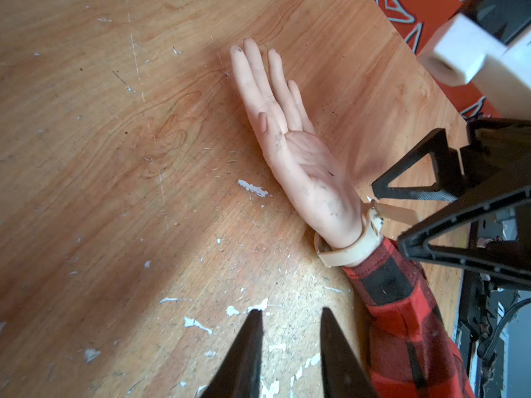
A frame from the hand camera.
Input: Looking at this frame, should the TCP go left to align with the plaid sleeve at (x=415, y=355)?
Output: no
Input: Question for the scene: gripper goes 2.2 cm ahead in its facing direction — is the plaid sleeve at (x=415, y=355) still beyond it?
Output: yes
